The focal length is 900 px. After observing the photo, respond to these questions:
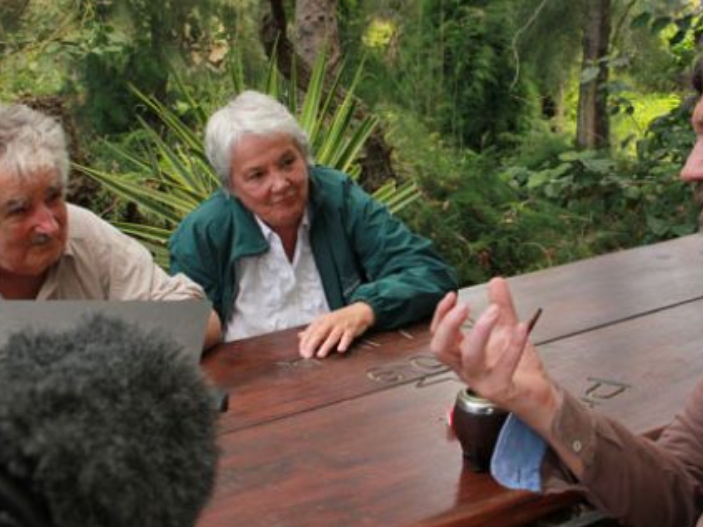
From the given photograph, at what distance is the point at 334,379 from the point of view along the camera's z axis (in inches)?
80.4

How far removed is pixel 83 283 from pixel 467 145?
4406 mm

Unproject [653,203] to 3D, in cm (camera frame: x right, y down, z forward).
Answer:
(140, -28, 417)

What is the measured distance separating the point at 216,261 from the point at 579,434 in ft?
4.87

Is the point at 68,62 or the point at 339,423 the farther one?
the point at 68,62

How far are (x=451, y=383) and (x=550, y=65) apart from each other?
463cm

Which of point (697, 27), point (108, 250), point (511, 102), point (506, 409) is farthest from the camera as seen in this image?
point (511, 102)

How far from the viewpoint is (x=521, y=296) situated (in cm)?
257

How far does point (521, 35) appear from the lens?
6078 mm

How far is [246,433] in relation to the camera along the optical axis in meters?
1.78

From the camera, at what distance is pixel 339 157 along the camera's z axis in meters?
4.05

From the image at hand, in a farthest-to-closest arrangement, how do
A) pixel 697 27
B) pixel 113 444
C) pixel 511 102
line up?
pixel 511 102, pixel 697 27, pixel 113 444

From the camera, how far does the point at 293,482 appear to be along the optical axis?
157cm

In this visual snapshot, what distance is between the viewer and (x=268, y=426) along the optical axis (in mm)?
1803

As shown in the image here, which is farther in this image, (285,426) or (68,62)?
(68,62)

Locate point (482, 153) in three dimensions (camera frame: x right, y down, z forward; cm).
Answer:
(83, -69, 569)

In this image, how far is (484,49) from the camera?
6.06m

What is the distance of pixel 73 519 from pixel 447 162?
5.00 m

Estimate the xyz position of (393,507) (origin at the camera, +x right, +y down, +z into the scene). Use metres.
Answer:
(0.07, 0.40, 1.48)

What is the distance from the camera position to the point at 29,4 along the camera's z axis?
5511 mm

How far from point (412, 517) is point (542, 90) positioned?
18.5 ft

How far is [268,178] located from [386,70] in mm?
3826

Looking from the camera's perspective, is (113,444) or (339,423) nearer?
(113,444)
